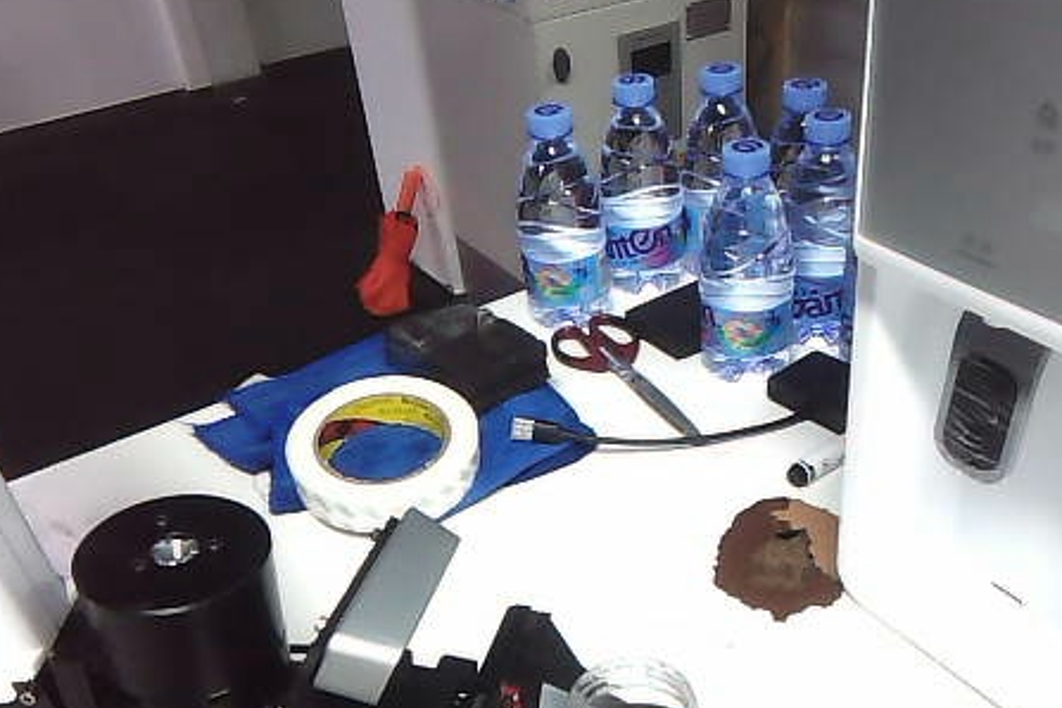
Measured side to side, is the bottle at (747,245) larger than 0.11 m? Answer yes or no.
No
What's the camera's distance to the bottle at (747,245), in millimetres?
725 mm
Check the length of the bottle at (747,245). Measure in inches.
6.3 in
